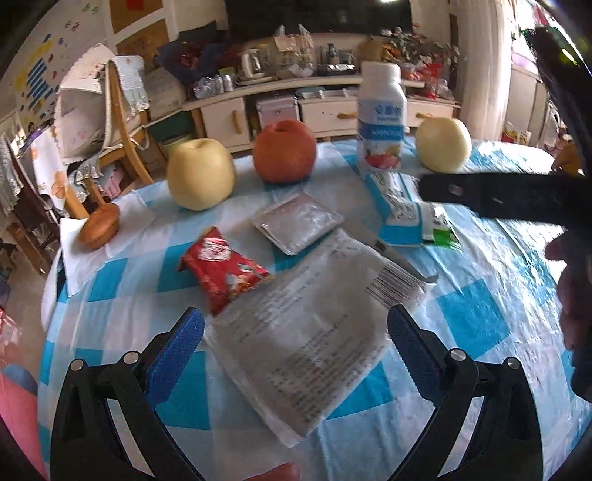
[request] Where along the depth axis is the spot at pixel (137,378), counting from the camera (inches)?
[reply] The spot at pixel (137,378) sits 2.0 in from the camera.
[request] What is the Euclidean distance between the spot at pixel (443,77) and the grey printed packet at (307,333) (inches)?
[reply] The distance of the spot at pixel (443,77) from the grey printed packet at (307,333) is about 69.2 in.
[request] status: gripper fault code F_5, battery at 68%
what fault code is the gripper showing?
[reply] the gripper is showing fault code F_5.
[request] How far away does the spot at (399,259) sit from the point where this was shot (inches)?
[reply] The spot at (399,259) sits 6.1 in from the camera.
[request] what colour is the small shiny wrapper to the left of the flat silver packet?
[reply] mostly red
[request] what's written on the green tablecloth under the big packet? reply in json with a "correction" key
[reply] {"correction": "the tablecloth isn't green, it's blue and white checked"}
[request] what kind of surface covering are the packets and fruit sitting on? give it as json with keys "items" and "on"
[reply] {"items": "packets and fruit", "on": "blue and white checked tablecloth"}
